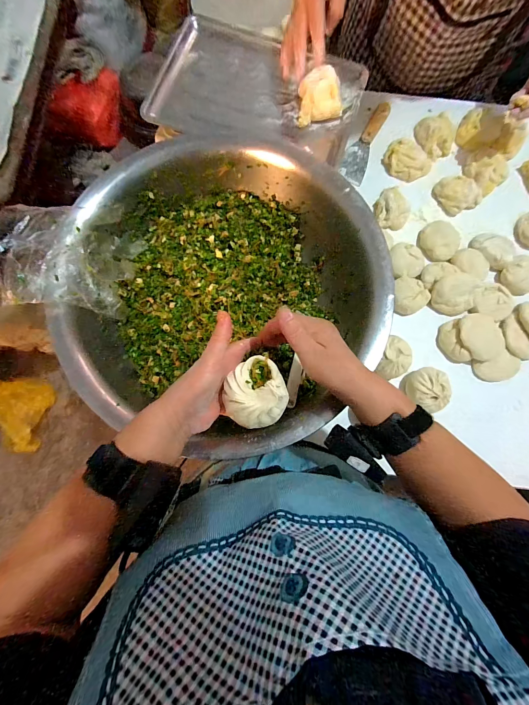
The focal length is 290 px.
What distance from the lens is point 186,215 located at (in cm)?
48.3

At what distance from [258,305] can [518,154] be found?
66.5cm

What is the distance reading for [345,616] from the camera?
0.144 m

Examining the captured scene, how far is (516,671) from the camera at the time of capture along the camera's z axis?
15.2 cm

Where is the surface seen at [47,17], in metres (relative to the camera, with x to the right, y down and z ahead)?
(-0.557, -0.861, 0.735)

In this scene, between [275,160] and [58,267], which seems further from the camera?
[275,160]

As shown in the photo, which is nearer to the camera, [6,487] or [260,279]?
[260,279]

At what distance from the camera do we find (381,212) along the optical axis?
22.01 inches

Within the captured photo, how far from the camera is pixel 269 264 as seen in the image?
47.5cm

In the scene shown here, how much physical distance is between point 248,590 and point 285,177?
0.516 m

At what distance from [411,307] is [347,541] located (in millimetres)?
444

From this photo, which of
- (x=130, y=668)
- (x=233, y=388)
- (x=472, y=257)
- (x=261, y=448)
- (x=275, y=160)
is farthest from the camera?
(x=472, y=257)

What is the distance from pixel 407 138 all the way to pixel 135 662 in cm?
84.0

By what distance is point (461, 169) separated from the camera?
0.597 metres

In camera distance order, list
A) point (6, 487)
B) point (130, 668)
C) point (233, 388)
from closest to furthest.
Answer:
point (130, 668), point (233, 388), point (6, 487)

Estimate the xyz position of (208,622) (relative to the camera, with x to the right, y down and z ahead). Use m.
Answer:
(-0.034, 0.163, 0.172)

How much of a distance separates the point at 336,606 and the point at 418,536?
111mm

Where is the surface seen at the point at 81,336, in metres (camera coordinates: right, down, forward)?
(-0.260, -0.022, 0.406)

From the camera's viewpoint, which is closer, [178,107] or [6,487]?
[178,107]

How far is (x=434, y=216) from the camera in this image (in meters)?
0.585

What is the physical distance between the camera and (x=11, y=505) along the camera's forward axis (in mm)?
1110

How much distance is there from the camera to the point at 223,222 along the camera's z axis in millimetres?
493

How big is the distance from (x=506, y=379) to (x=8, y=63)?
136.6 cm
